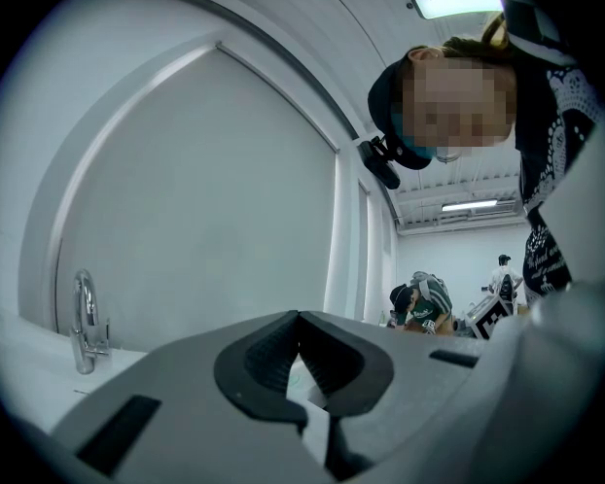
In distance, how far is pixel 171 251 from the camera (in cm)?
45.0

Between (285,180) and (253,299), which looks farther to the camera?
(285,180)

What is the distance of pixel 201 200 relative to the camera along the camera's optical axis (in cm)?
54.9

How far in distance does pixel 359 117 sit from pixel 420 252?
3.76 metres

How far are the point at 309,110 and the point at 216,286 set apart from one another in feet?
5.43

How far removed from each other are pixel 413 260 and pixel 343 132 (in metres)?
3.80

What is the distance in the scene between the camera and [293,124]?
1.04 metres

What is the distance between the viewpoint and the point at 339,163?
4.984 ft

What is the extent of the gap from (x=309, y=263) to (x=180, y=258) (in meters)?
0.81

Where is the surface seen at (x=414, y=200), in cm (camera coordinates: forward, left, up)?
(253.4, -230.4, 84.9)

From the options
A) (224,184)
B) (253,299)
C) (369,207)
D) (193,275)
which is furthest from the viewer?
(369,207)

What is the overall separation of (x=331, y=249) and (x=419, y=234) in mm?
3826

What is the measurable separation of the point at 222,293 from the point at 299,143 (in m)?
1.21

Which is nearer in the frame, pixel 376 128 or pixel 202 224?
pixel 202 224

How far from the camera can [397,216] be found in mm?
3224

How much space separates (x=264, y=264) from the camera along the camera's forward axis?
2.554ft

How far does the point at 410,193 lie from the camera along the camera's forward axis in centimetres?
255.3

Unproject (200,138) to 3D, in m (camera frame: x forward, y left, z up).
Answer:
(0.526, 0.482, 0.496)

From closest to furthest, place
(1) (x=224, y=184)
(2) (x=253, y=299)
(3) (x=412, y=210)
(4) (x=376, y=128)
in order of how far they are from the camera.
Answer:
(1) (x=224, y=184) < (2) (x=253, y=299) < (4) (x=376, y=128) < (3) (x=412, y=210)

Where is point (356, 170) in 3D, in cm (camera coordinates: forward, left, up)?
(154.0, -62.3, 82.4)

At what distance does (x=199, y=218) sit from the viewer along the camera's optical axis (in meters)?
0.54

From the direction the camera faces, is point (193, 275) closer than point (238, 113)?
Yes

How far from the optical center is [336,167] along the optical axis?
1534 mm
